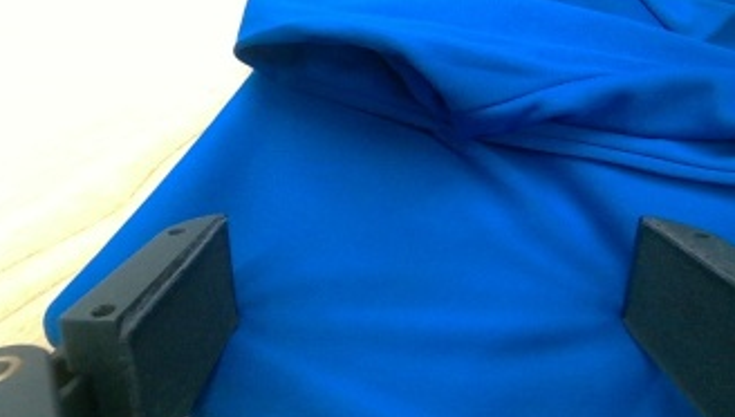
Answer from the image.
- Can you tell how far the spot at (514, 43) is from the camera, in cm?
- 9.9 centimeters
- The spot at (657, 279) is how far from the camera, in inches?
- 3.1 inches
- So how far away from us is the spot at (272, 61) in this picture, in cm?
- 10.9 centimeters
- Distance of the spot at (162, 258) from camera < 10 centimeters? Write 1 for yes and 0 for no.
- 1
